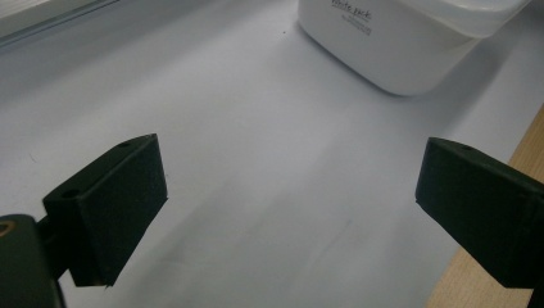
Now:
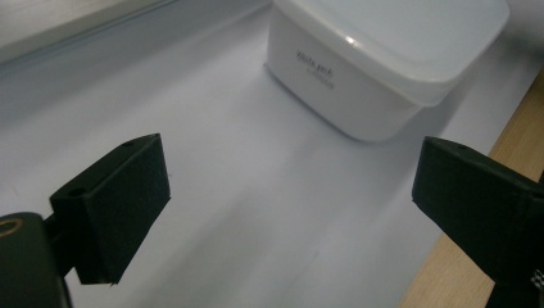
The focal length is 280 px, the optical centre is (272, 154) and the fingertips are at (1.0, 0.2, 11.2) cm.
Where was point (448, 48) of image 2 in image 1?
out of view
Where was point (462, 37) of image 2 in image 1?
out of view
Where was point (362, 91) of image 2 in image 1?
[403, 34]
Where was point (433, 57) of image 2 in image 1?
out of view
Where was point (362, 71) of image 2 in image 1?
[405, 7]
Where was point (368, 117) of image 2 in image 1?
[409, 66]
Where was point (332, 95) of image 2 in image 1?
[369, 43]
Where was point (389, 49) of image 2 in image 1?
out of view
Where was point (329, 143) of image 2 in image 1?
[363, 101]
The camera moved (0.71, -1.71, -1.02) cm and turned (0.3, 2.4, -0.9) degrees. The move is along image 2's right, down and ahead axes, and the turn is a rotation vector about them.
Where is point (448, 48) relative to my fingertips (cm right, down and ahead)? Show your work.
Same point in image 1: out of view, so can't triangulate
Depth ~ 13.6 cm
Right of the camera ~ 8.7 cm
Down from the camera ~ -5.2 cm
From the fingertips = (right, down, depth) - fingertips = (8.7, -5.2, 13.6) - (1.0, 0.2, 11.2) = (7.7, -5.4, 2.4) cm
Between the fingers? no
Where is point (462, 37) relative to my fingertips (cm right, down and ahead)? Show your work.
Same point in image 1: out of view, so can't triangulate
Depth ~ 14.2 cm
Right of the camera ~ 9.8 cm
Down from the camera ~ -6.0 cm
From the fingertips = (right, down, depth) - fingertips = (9.8, -6.0, 14.2) - (1.0, 0.2, 11.2) = (8.8, -6.2, 3.0) cm
Between the fingers? no
